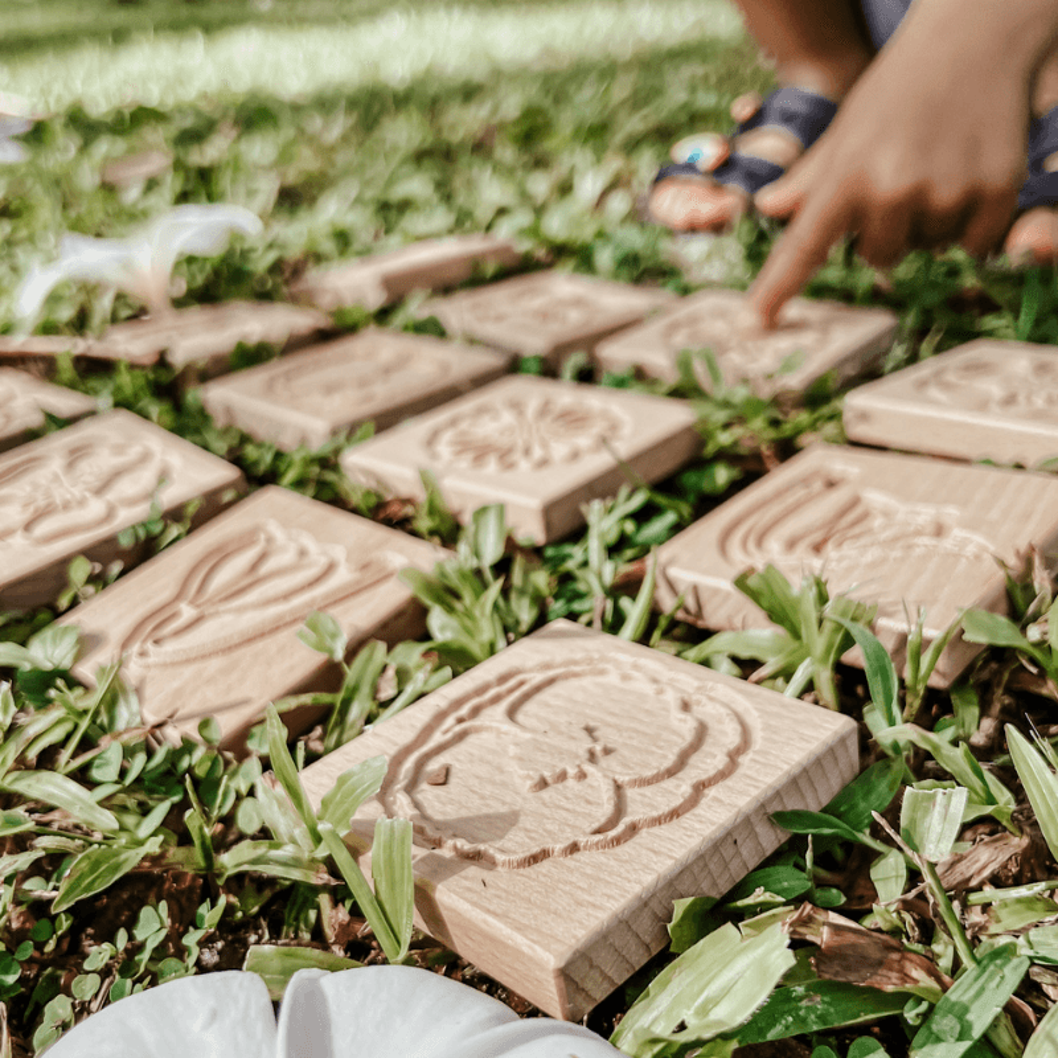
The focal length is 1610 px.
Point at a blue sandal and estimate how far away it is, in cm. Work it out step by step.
Location: (780, 117)
Edges: (653, 184), (828, 101)
Span in the image = √((828 − 653)² + (184 − 101)²) = 194 px
Actual span ≈ 8.5 cm
Distance = focal length × actual span / span in the image = 1610 × 8.5 / 194 = 70.5 cm
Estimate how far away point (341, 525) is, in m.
0.505
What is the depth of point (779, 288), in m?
0.589
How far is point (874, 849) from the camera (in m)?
0.410
